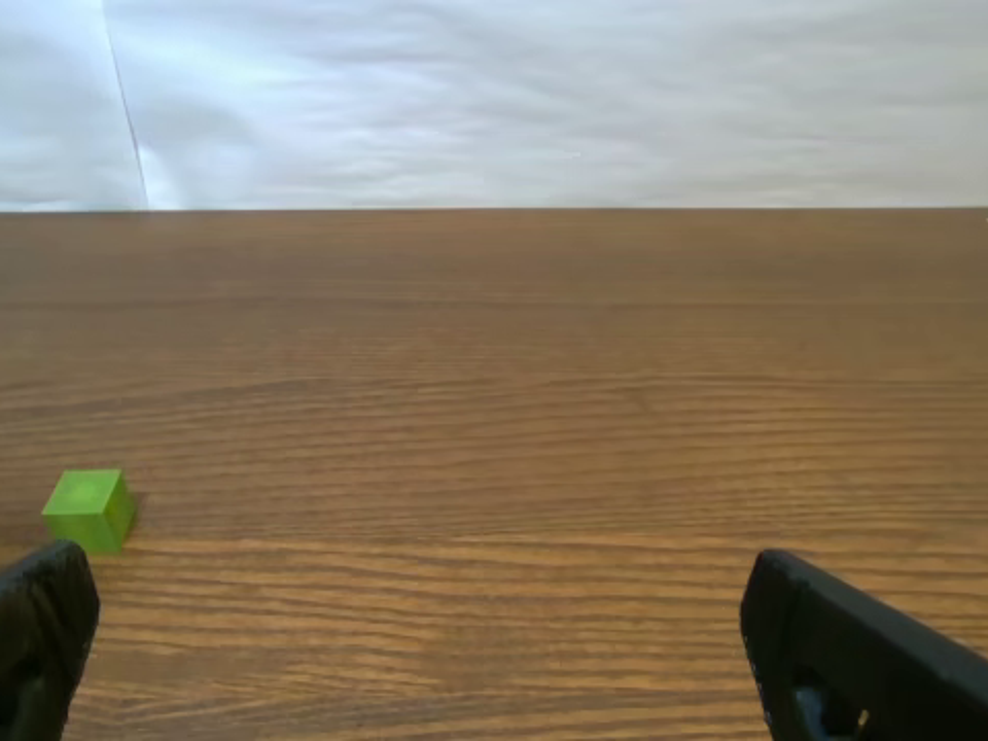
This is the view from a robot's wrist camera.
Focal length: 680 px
Give me the fingertip distance to the green cube. I need it in mm.
235 millimeters
